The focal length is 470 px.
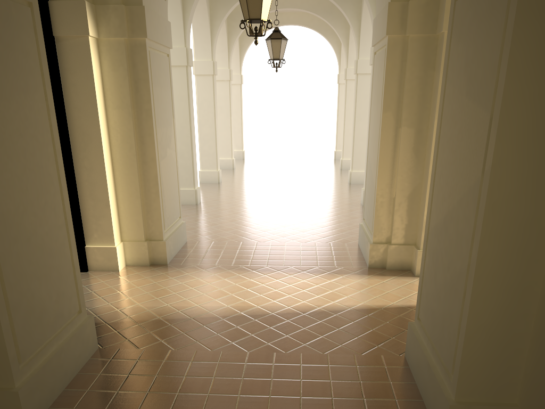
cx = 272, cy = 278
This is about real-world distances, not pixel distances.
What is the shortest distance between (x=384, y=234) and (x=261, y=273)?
7.16ft

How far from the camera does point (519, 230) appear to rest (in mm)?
3203

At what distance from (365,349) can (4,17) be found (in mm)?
4598

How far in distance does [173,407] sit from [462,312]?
2674mm

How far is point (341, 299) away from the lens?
22.0ft

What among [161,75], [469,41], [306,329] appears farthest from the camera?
[161,75]

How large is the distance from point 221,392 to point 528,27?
3.75 m

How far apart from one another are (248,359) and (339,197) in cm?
974

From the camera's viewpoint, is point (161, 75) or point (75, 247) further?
point (161, 75)

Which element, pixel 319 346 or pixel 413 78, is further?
pixel 413 78

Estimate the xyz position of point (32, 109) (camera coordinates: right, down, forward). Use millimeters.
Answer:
(-2098, -1479, 4070)

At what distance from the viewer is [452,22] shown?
3.92 m

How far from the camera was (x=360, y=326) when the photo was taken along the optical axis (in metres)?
5.89

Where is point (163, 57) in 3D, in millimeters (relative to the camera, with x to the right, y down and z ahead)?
(-1854, -3746, 7901)

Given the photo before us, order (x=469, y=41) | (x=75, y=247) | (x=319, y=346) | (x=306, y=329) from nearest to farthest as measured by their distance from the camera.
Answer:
(x=469, y=41) < (x=75, y=247) < (x=319, y=346) < (x=306, y=329)

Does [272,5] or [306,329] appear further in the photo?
[272,5]

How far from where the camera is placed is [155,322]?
6015 mm

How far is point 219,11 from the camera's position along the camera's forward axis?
14857 millimetres

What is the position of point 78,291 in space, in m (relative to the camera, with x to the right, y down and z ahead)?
(-2.08, 0.14, 5.00)

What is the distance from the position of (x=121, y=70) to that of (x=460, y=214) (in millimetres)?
5762

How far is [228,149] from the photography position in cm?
2004

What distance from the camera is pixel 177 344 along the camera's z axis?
5.47 meters

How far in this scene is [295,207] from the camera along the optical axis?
1273 centimetres
